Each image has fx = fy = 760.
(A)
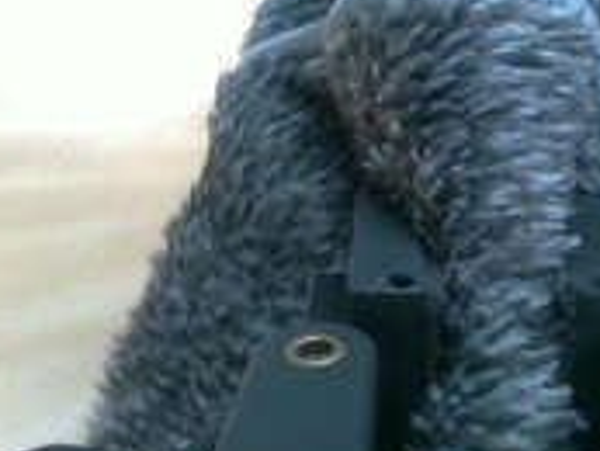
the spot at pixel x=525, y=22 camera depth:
94 mm
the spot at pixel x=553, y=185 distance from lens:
90 mm
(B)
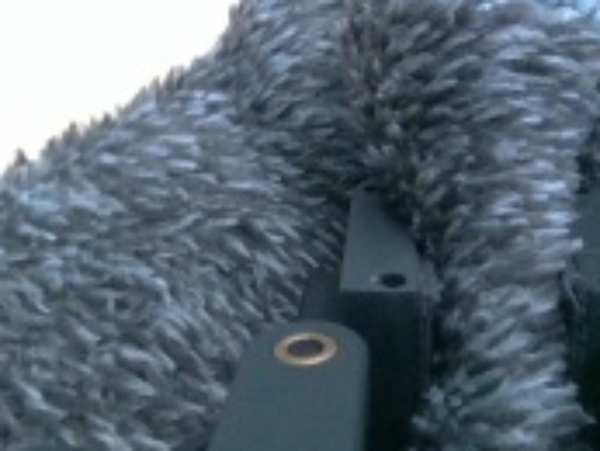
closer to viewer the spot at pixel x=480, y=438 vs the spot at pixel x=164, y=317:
the spot at pixel x=480, y=438
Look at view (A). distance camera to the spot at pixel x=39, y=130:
227 mm
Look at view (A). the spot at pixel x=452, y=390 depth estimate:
84 mm
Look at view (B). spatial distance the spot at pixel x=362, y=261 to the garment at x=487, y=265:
15 mm
